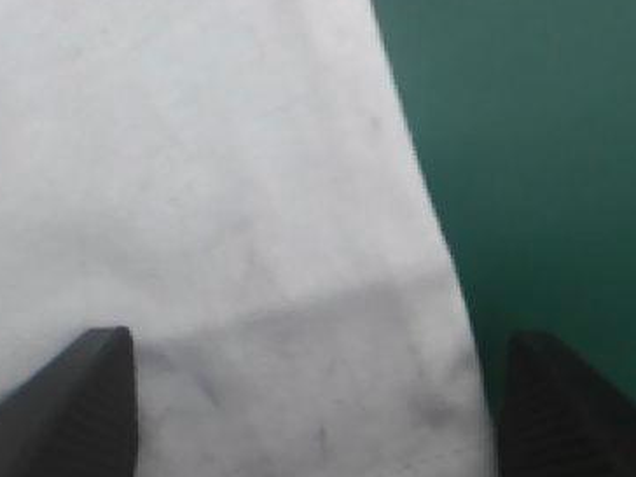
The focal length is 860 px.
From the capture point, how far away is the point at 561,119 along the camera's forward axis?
0.117 m

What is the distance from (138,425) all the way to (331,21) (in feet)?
0.199

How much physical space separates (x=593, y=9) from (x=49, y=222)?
0.077m

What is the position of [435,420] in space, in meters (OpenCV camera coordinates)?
(0.017, 0.026, 0.127)

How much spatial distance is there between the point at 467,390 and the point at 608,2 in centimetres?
5.7

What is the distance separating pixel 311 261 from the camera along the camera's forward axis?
0.118 meters

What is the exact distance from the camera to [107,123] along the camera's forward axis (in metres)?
0.108

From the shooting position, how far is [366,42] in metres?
0.110

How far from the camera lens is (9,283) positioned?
113mm

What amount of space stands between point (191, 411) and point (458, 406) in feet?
0.125

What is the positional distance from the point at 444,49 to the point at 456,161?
0.015 metres

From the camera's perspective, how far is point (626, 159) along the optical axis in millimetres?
120

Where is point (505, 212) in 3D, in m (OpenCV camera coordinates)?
(0.026, -0.004, 0.120)

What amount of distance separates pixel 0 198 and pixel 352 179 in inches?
1.78

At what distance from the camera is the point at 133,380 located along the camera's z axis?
0.120 m

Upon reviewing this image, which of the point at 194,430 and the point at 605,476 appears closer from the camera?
the point at 605,476

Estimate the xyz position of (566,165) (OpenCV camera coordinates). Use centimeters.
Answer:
(3.4, -1.0, 11.9)

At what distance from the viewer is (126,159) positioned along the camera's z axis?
0.362 ft

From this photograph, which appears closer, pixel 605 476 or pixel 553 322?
pixel 605 476

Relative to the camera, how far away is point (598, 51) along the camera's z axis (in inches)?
4.53
